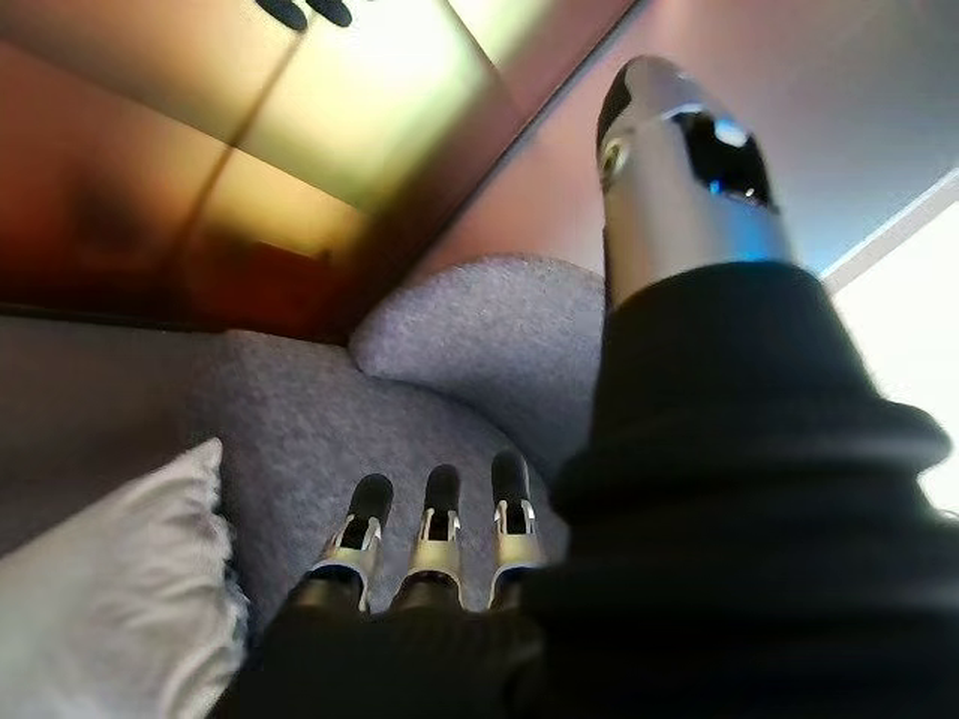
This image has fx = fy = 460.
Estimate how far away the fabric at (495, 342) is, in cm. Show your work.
Physical span ≈ 28.0 cm
Opposite edges: (462, 400), (545, 259)
Apparent span = sqrt((545 - 462)^2 + (400 - 259)^2) = 164 px
Distance from the camera = focal length * physical span / apparent span = 460 * 28.0 / 164 = 78.5 cm
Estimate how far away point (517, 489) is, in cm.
14.1
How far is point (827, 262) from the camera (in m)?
0.956
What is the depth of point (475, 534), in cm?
53.8
